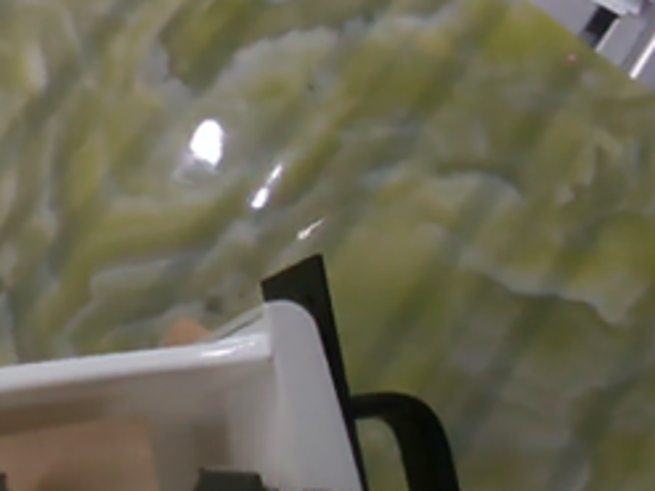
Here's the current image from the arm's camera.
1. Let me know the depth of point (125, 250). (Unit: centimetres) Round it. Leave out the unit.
44
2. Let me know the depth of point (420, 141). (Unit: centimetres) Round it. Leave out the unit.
49
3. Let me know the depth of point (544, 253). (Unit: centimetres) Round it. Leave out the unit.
49
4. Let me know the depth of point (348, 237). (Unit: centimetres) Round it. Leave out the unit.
47
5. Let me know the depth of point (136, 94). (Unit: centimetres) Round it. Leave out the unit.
46
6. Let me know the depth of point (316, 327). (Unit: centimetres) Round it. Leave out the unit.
26
